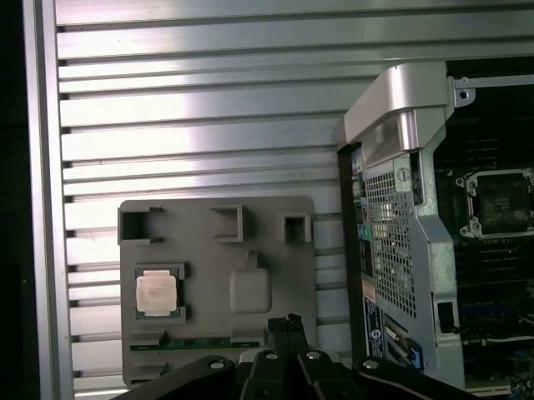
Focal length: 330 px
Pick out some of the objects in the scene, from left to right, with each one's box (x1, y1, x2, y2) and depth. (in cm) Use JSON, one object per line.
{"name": "cpu processor chip", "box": [136, 270, 178, 317], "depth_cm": 35.4}
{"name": "cpu socket", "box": [456, 168, 534, 238], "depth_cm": 36.4}

